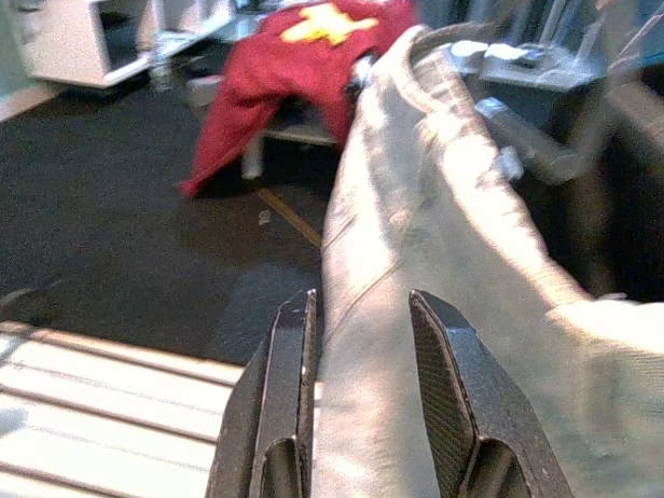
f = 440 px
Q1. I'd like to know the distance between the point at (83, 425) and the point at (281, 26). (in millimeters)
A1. 1196mm

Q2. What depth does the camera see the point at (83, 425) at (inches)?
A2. 33.1in

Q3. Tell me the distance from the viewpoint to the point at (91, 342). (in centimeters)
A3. 97.0cm

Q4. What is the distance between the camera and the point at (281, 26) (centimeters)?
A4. 135.3cm

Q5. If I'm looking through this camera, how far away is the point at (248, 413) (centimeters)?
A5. 7.1cm

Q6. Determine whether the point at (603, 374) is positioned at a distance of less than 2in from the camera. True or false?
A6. False

